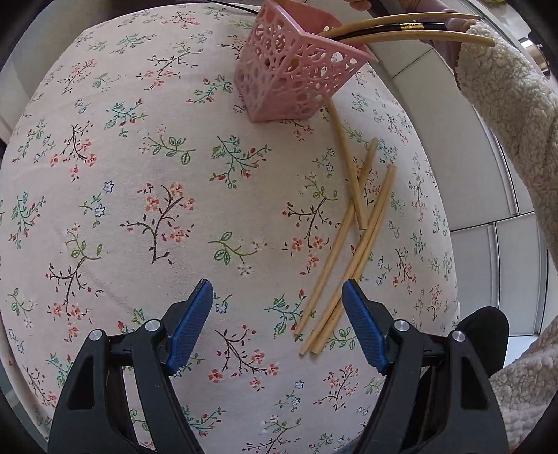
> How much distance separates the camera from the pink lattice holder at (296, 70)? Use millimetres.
Its depth is about 119 mm.
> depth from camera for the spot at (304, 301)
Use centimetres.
About 16.4 cm from the camera.
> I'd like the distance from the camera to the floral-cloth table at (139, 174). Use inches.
Maybe 5.0 in.
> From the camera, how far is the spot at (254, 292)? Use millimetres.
Depth: 149 mm.
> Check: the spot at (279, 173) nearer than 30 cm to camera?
Yes.
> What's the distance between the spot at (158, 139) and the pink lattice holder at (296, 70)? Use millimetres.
Straight line: 114 mm.
